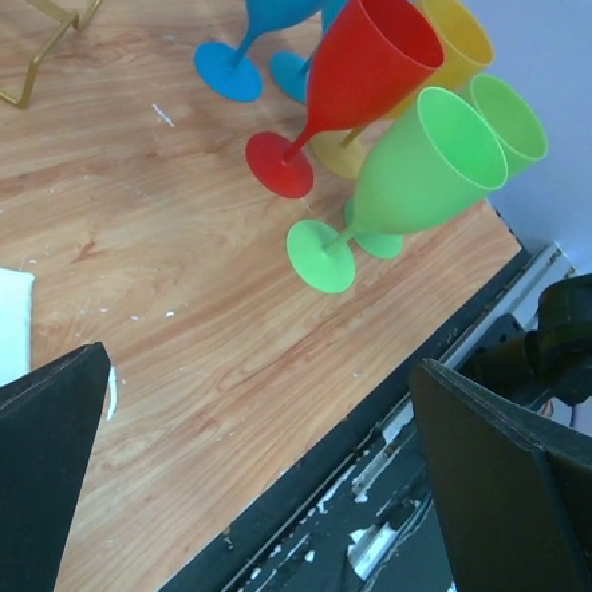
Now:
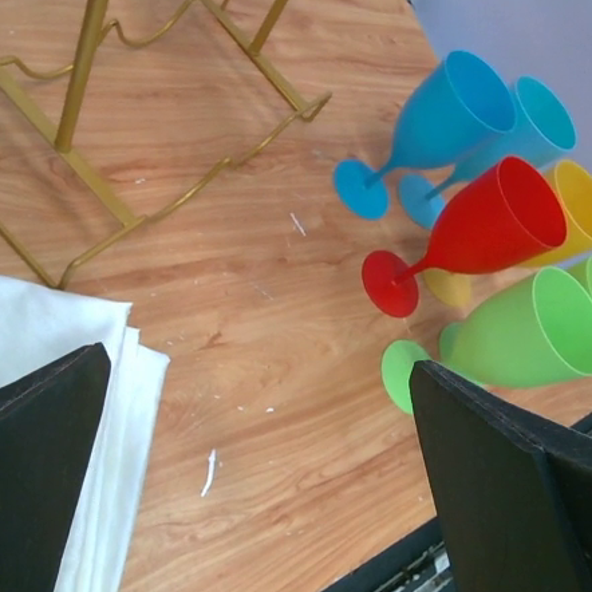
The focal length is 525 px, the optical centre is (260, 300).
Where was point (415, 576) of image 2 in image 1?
[365, 452]
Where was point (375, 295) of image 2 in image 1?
[266, 178]
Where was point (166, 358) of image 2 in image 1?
[30, 277]
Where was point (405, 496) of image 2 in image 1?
[339, 375]
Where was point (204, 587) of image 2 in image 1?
[131, 515]
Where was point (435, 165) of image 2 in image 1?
[296, 19]
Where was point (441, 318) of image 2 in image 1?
[341, 193]
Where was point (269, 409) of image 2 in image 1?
[169, 313]
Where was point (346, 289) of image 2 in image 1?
[232, 177]
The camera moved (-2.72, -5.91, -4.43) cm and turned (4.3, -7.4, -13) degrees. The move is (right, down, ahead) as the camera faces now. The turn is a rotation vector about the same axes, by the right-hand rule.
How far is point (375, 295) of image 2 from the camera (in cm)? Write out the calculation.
Same point in image 1: (266, 178)
Lens distortion: small
Corrected for the turn = (266, 178) rotated by (-4.3, 7.4, 13) degrees = (356, 229)
Parallax in y = 229 - 295 = -66 px
Pixels from centre = 229 - 300 = -71 px
Depth = (focal length * move down - pixels from centre * move ahead) / parallax = (525 * (-5.91) - (-71) * (-4.43)) / (-66) = (-3102.75 - 314.53) / (-66) = -3417.28 / (-66) = 51.8 cm
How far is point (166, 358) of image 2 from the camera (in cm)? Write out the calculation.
Same point in image 1: (30, 277)
Lens distortion: small
Corrected for the turn = (30, 277) rotated by (-4.3, 7.4, 13) degrees = (113, 275)
Parallax in y = 275 - 358 = -83 px
Pixels from centre = 275 - 300 = -25 px
Depth = (focal length * move down - pixels from centre * move ahead) / parallax = (525 * (-5.91) - (-25) * (-4.43)) / (-83) = (-3102.75 - 110.75) / (-83) = -3213.5 / (-83) = 38.7 cm
